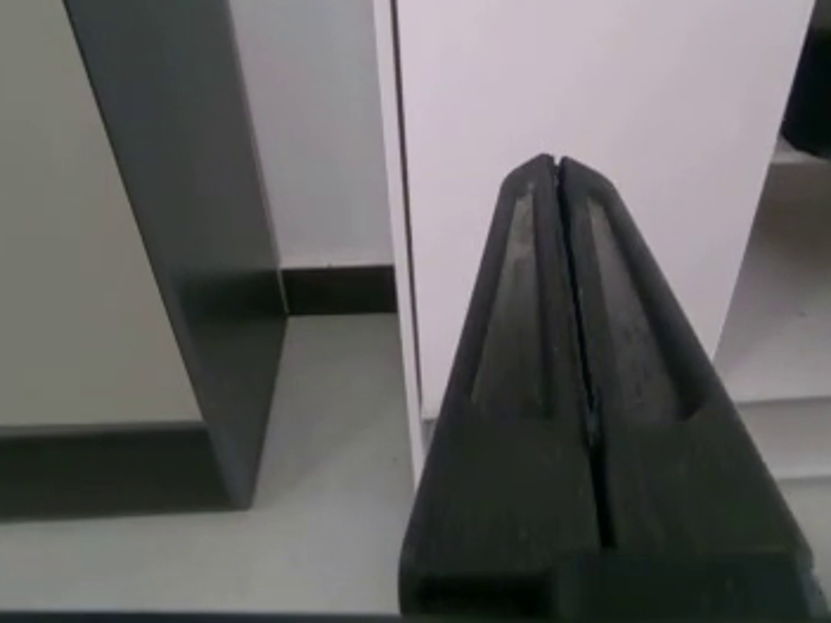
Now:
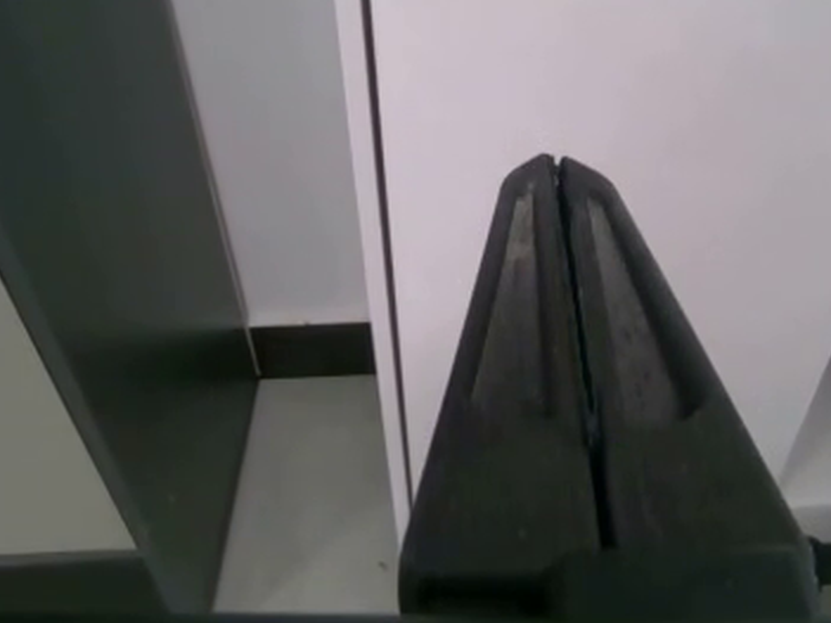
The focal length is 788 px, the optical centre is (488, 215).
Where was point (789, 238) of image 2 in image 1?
[702, 162]
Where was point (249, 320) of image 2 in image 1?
[281, 263]
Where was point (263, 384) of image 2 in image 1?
[292, 321]
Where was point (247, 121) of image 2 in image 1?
[285, 90]
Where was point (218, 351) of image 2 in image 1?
[259, 283]
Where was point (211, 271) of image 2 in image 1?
[255, 214]
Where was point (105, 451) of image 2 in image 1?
[187, 335]
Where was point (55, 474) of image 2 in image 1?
[148, 354]
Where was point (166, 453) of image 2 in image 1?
[225, 352]
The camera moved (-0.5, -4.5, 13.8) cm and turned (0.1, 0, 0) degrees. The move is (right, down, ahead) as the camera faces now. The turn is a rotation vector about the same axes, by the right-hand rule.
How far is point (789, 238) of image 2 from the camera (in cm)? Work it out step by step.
In image 1: (702, 162)
Lens distortion: small
Without the rotation = (702, 162) rotated by (-0.1, 0, 0) degrees = (702, 163)
Disparity in x = 702 − 789 = -87 px
Pixels from centre = 702 − 488 = 214 px
Depth = (focal length × move right − pixels from centre × move ahead) ÷ disparity = (788 × (-0.5) − 214 × 13.8) ÷ (-87) = (-394 − 2953.2) ÷ (-87) = -3347.2 ÷ (-87) = 38.5 cm
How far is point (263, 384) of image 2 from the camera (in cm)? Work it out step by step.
In image 1: (292, 321)
Lens distortion: small
Without the rotation = (292, 321) rotated by (-0.1, 0, 0) degrees = (292, 322)
Disparity in y = 322 − 384 = -62 px
Pixels from centre = 322 − 215 = 107 px
Depth = (focal length × move down − pixels from centre × move ahead) ÷ disparity = (788 × (-4.5) − 107 × 13.8) ÷ (-62) = (-3546 − 1476.6) ÷ (-62) = -5022.6 ÷ (-62) = 81.0 cm
